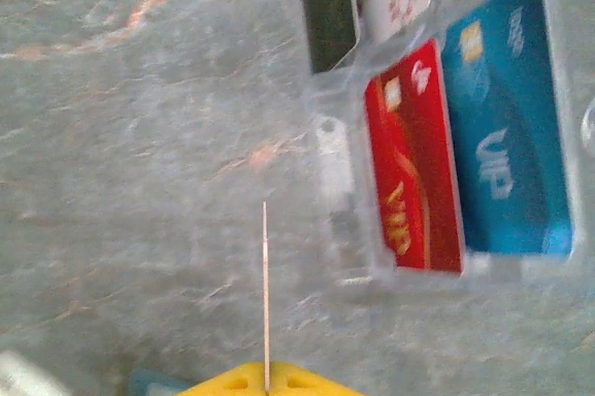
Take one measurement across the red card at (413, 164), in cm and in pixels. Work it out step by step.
Physical size ≈ 8.3 cm
Edge pixels: (399, 62), (428, 270)
Apparent size = √((428 - 399)² + (270 - 62)²) = 210 px
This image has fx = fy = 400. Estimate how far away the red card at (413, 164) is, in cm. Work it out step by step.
Depth = focal length × physical size / apparent size = 400 × 8.3 / 210 = 15.8 cm
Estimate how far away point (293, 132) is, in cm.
22.4
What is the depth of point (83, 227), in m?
0.253
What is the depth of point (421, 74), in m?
0.148
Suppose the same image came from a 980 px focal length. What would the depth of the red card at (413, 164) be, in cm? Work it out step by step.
Depth = focal length × physical size / apparent size = 980 × 8.3 / 210 = 38.7 cm
